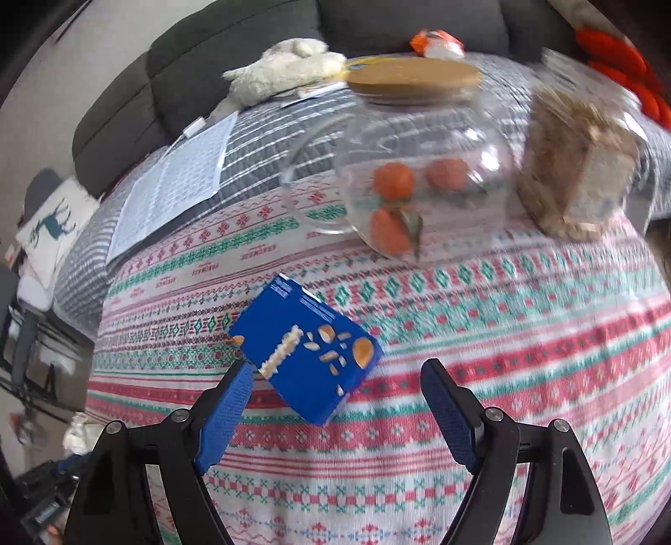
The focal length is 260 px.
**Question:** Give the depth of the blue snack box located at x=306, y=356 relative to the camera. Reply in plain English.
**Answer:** 0.143m or so.

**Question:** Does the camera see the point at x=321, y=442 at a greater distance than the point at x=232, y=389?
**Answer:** Yes

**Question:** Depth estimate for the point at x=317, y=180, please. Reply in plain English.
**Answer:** About 0.258m.

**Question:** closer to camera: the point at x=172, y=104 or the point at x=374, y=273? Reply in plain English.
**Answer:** The point at x=374, y=273 is the nearer one.

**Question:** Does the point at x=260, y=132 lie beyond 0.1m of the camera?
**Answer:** Yes

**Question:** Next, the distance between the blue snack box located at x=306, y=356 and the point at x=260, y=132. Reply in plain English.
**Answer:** My estimate is 0.284m.

